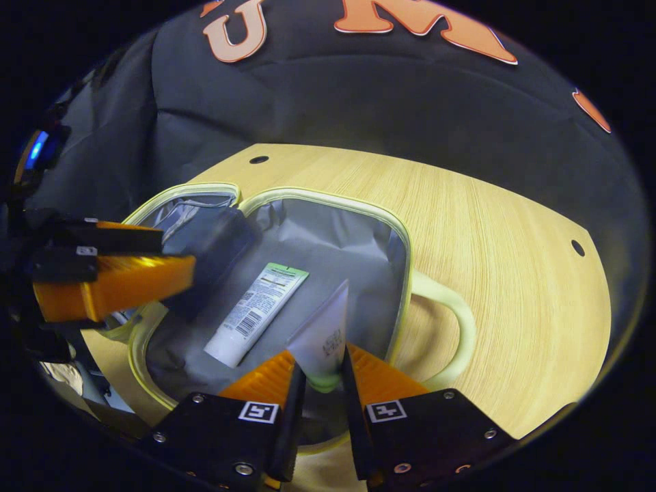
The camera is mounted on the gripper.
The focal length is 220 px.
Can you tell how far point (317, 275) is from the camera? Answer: 259 mm
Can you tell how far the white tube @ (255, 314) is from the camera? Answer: 216 mm
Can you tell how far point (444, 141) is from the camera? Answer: 377 mm
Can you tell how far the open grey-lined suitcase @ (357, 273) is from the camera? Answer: 260 mm
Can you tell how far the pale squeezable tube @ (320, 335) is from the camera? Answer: 94 mm
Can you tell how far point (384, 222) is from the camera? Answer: 242 mm
